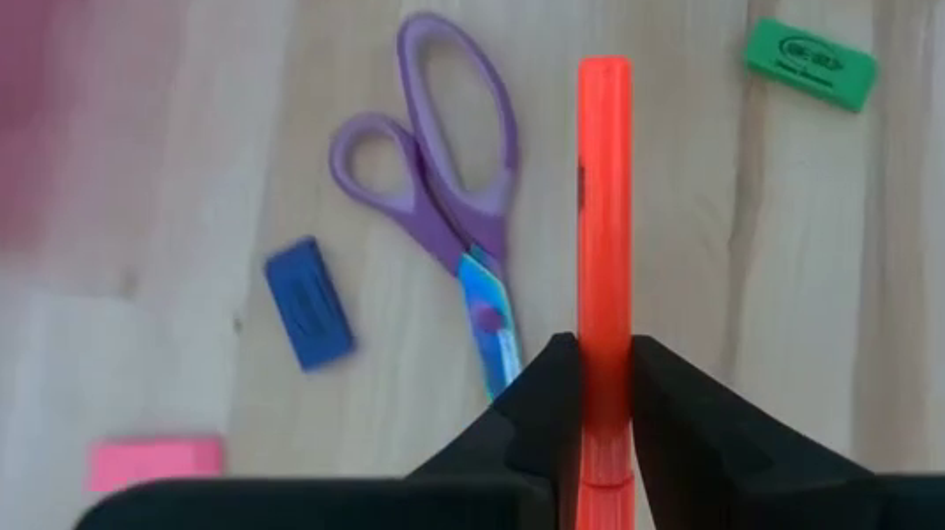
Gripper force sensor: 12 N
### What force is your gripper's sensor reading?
12 N

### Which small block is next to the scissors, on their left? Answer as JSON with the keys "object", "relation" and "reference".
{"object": "blue block", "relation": "next to", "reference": "scissors"}

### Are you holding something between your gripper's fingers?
Yes, you asked about a held item, and I am.

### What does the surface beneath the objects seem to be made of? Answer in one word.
Wood

### What's the actual width across the blue eraser located at [307, 301]?
2 cm

